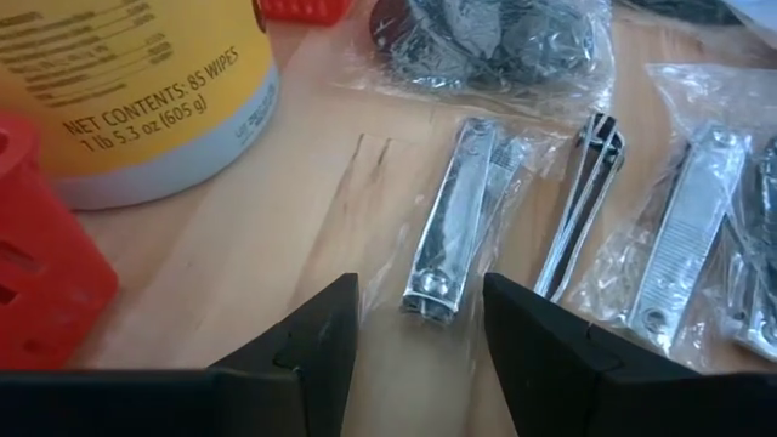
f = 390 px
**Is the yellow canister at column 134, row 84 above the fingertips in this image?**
yes

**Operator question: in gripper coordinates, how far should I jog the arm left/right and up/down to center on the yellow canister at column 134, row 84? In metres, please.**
left 0.079m, then up 0.055m

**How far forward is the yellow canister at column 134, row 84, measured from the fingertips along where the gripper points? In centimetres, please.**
1.4cm

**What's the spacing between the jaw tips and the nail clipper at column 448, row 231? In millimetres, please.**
21mm

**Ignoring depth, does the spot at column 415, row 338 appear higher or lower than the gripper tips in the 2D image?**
lower

